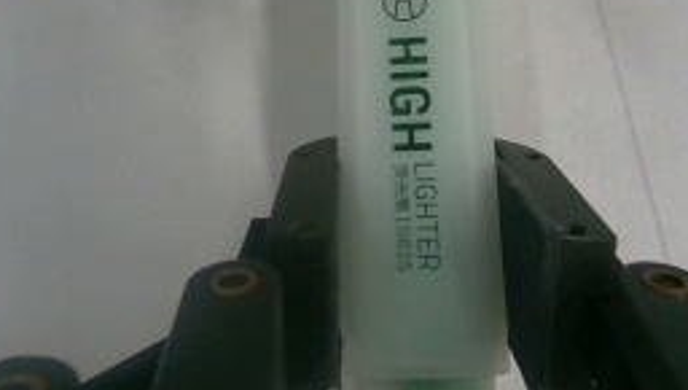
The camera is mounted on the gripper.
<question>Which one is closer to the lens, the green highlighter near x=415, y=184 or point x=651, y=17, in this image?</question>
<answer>The green highlighter near x=415, y=184</answer>
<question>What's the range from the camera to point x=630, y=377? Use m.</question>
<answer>Approx. 0.063 m</answer>
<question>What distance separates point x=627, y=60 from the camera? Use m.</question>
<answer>Approx. 0.153 m</answer>
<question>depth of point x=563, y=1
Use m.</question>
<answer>Approx. 0.155 m</answer>
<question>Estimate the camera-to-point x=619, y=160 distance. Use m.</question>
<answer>Approx. 0.146 m</answer>
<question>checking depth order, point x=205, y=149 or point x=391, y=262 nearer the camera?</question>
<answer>Point x=391, y=262</answer>
